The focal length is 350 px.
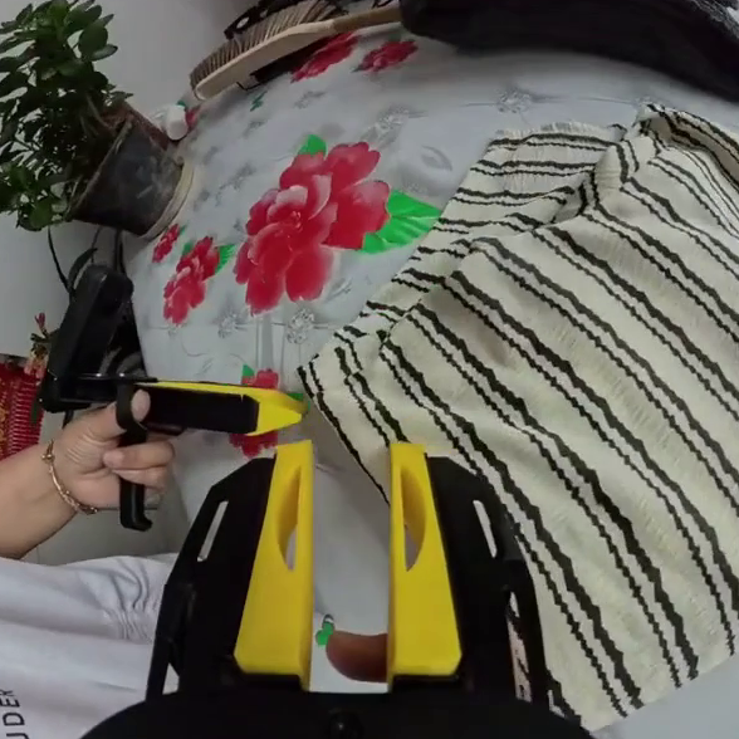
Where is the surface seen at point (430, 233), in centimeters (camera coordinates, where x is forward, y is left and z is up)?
(23.1, -4.1, 9.2)

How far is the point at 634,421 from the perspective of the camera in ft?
0.43

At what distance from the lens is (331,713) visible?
0.115ft

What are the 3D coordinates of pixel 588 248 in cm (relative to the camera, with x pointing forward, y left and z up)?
(15.9, -11.0, 6.6)

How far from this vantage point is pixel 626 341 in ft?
0.46

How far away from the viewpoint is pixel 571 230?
6.52 inches

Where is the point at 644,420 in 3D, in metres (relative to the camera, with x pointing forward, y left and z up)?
(0.129, -0.122, -0.015)

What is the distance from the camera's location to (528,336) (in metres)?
0.17

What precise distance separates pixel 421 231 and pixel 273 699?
255 mm

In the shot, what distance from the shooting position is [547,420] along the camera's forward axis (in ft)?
0.51

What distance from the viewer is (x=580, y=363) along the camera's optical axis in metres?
0.15

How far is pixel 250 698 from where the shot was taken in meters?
0.04

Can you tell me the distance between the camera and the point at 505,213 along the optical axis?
0.671 feet
